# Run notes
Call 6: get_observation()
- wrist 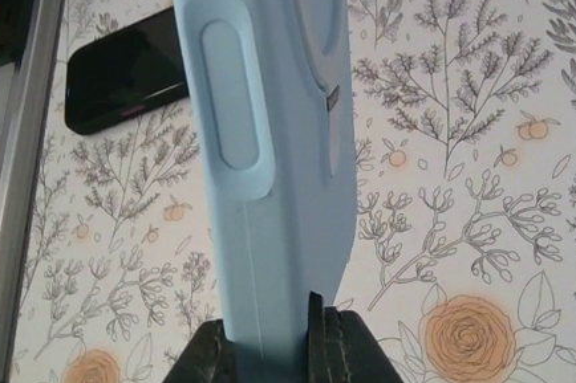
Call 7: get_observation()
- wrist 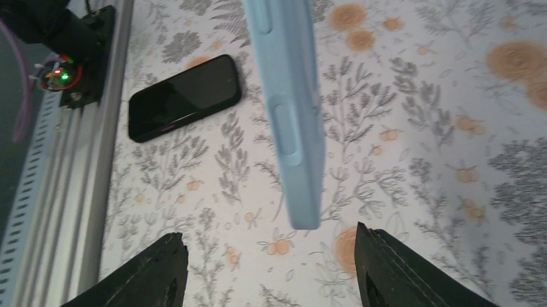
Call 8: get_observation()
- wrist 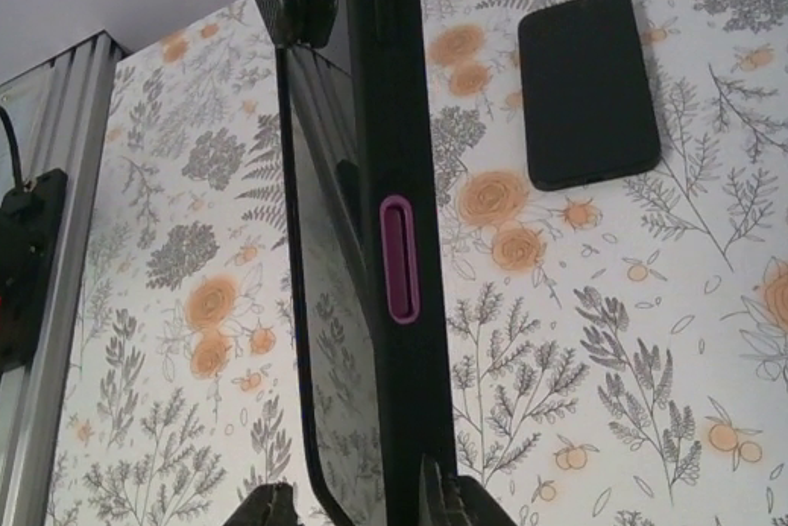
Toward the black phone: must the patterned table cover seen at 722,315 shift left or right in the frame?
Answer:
left
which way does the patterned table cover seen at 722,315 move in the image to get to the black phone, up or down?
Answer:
up
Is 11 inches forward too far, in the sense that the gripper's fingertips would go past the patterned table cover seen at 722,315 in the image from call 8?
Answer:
yes
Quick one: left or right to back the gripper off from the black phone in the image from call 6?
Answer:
right
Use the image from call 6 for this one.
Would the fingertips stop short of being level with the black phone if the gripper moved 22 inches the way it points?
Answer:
no
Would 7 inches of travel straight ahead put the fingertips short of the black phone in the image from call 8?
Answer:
yes
